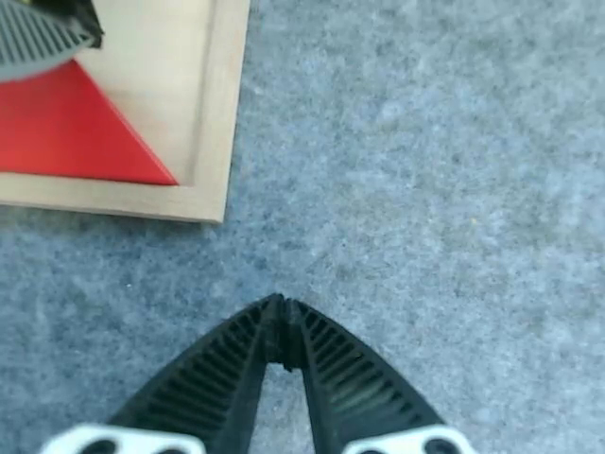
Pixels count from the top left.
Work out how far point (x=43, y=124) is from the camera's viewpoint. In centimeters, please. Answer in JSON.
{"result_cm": 13.2}
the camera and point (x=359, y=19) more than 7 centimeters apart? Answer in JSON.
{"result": true}
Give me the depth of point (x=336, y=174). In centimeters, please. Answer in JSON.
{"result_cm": 14.3}
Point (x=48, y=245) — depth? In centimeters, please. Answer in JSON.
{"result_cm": 13.7}
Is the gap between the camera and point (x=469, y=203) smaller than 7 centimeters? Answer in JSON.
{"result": false}
